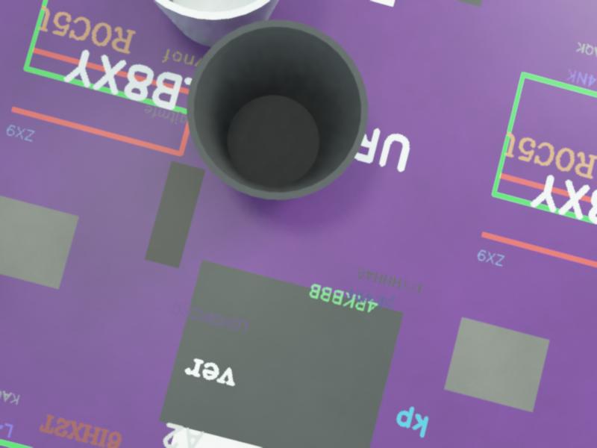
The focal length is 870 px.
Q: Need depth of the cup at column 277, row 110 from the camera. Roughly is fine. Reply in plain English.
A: Maybe 45 cm.
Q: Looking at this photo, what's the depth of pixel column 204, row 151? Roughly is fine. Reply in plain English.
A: 36 cm or so.
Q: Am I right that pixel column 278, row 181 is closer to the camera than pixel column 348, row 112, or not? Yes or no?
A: No
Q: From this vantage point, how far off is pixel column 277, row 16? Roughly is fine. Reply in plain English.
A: I'd estimate 45 cm.
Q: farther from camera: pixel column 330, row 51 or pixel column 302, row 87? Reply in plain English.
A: It would be pixel column 302, row 87.
